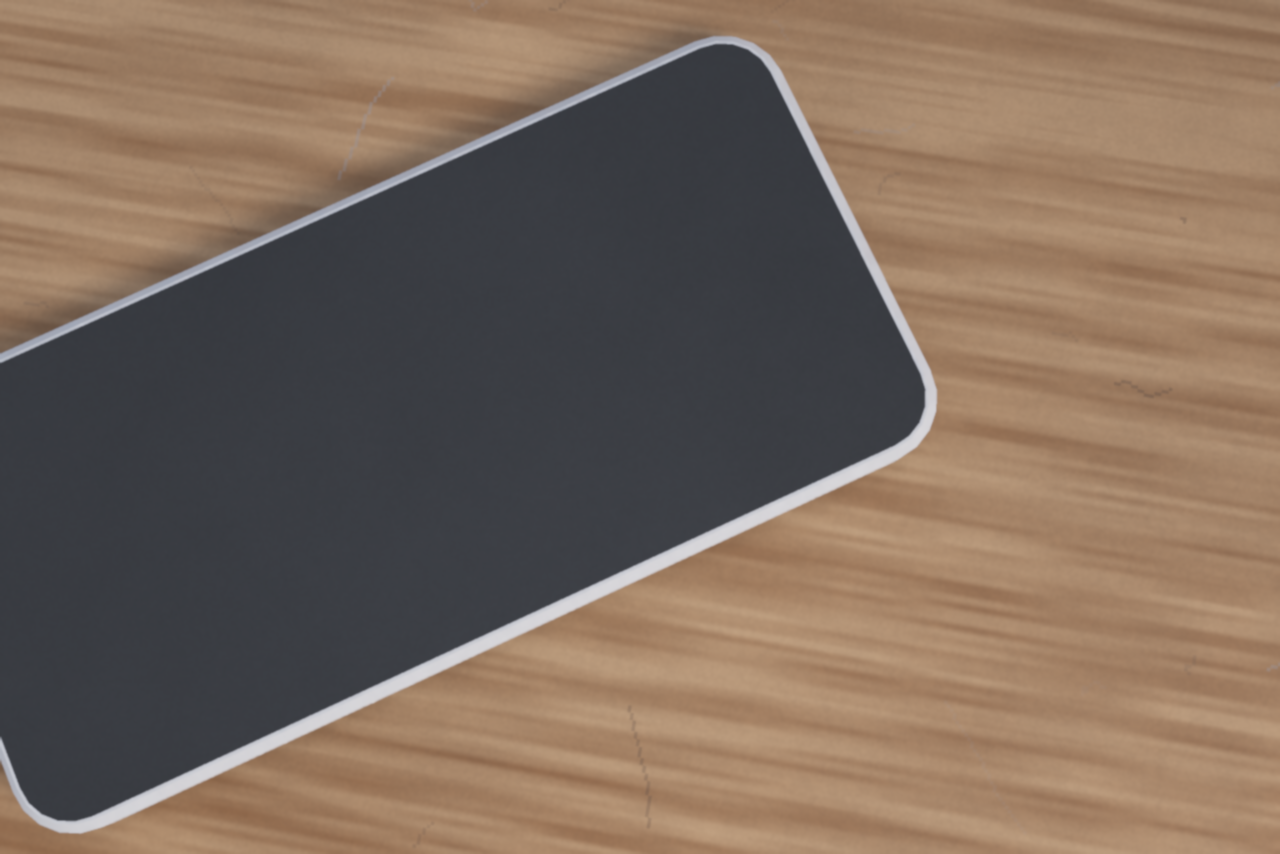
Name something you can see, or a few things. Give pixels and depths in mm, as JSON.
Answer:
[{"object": "phone", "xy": [430, 426], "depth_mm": 214}]

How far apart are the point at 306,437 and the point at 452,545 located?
0.029m

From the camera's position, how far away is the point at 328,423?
0.214m

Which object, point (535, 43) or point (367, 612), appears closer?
point (367, 612)

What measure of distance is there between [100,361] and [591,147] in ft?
0.282

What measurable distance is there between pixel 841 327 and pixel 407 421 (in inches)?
2.76

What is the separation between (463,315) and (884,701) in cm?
9.1

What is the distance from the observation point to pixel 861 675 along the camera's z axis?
21.5cm

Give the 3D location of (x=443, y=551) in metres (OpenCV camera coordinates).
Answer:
(-0.031, 0.019, 0.211)

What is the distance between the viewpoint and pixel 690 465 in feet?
0.694

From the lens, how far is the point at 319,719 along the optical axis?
0.685 ft

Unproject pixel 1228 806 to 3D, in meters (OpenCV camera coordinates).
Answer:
(0.091, 0.059, 0.210)

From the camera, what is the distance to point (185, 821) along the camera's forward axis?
0.215 m

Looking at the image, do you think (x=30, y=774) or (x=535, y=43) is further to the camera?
(x=535, y=43)

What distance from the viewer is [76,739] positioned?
8.21 inches

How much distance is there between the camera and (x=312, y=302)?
8.54 inches

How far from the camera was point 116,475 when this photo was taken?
214 millimetres
